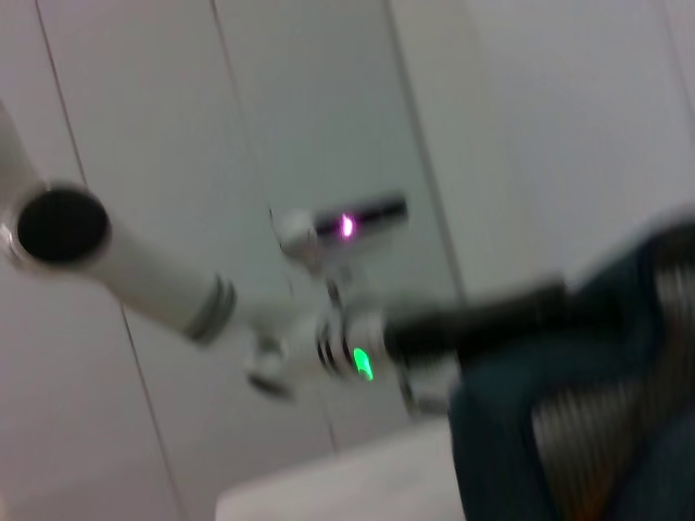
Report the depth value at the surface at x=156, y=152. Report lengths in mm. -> Maybe 1381mm.
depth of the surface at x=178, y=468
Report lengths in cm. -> That's 141.9cm.
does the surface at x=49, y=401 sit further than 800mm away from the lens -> Yes
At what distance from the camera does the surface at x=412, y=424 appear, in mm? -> Looks like 1493mm.
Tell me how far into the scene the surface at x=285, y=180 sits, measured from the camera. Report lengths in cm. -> 142.4cm from the camera.
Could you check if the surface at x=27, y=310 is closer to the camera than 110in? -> Yes
